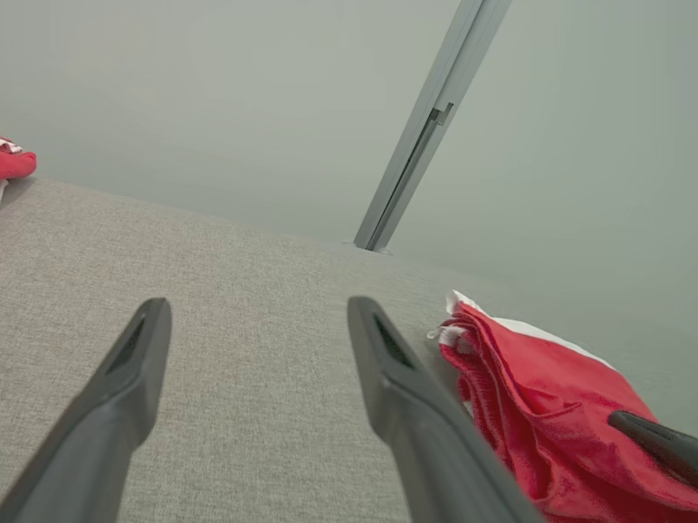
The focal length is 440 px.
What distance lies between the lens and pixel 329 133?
0.70 meters

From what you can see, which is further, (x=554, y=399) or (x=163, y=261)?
(x=163, y=261)

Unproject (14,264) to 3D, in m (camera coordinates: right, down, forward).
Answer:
(-0.209, 0.001, 0.247)

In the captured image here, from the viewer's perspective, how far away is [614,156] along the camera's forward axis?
2.715 feet

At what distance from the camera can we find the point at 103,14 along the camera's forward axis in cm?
54.0

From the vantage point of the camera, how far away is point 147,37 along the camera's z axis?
568mm

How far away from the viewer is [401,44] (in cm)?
65.6

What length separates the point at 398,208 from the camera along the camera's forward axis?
802 millimetres

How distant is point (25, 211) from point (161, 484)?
0.835ft

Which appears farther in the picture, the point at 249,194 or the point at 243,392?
the point at 249,194

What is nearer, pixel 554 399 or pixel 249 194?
pixel 554 399

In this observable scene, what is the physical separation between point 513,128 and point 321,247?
47.7 cm

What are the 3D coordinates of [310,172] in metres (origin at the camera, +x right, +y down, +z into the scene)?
(-0.062, -0.143, 0.721)

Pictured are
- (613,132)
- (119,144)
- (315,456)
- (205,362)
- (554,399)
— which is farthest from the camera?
(613,132)

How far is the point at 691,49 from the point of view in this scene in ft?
2.47

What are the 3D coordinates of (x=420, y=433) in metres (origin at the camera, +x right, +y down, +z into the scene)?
(0.011, 0.027, 0.072)

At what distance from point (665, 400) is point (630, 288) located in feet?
2.14

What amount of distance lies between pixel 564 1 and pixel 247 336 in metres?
0.68

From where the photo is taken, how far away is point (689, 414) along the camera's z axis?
1.358ft

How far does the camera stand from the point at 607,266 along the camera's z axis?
37.62 inches

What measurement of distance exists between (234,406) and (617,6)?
0.78m

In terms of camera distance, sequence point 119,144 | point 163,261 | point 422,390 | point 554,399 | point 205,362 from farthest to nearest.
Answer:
1. point 119,144
2. point 163,261
3. point 554,399
4. point 205,362
5. point 422,390

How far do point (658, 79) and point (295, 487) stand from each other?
850 mm
